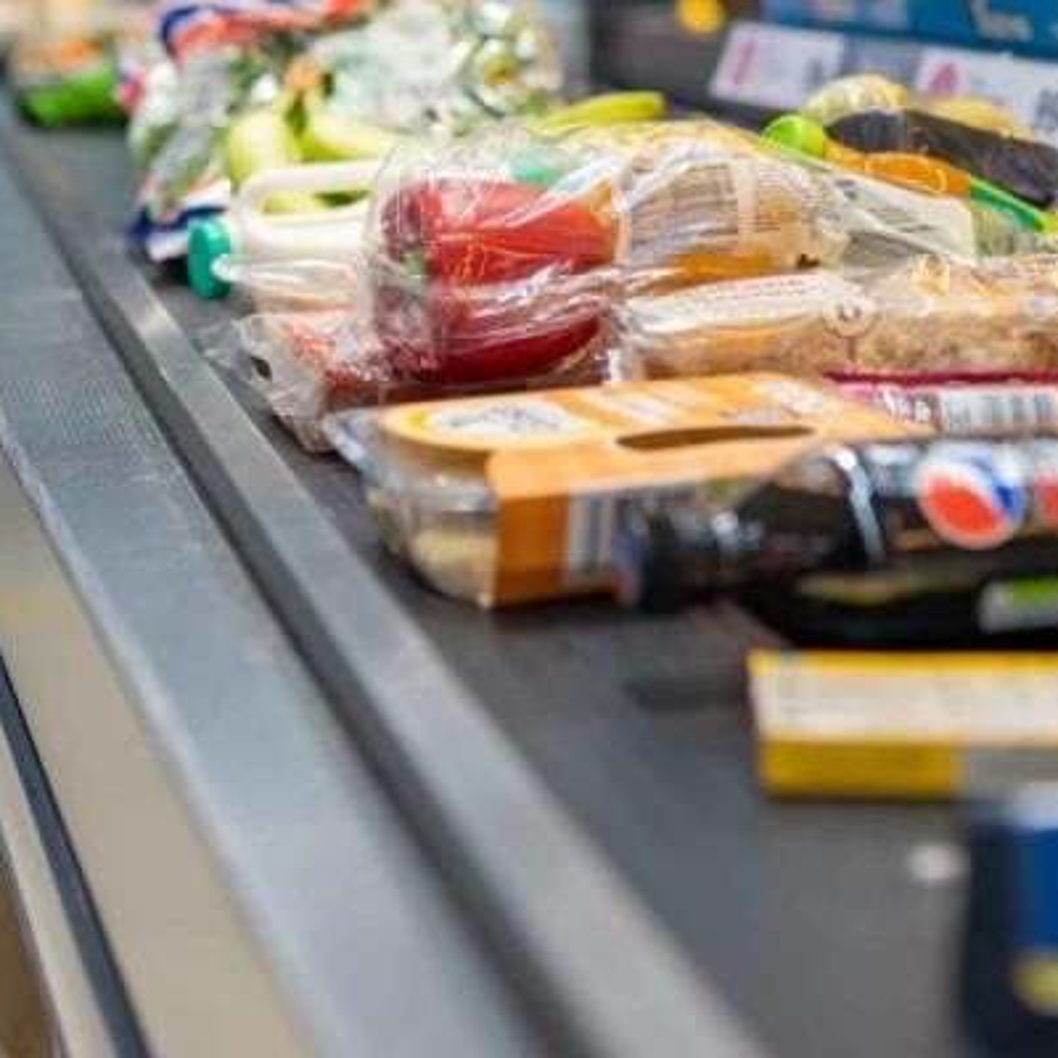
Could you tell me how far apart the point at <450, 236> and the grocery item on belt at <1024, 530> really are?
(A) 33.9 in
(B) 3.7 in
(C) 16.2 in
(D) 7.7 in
(C) 16.2 in
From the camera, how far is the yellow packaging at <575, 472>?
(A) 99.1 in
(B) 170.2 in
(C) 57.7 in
(C) 57.7 in
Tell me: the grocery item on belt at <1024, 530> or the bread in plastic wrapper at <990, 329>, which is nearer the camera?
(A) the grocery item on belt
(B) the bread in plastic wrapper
(A) the grocery item on belt
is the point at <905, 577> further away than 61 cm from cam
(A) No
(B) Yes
(B) Yes
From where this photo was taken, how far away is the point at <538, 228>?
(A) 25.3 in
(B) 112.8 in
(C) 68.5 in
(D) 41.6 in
(C) 68.5 in
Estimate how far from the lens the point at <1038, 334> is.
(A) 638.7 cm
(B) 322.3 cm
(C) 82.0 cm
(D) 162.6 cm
(D) 162.6 cm
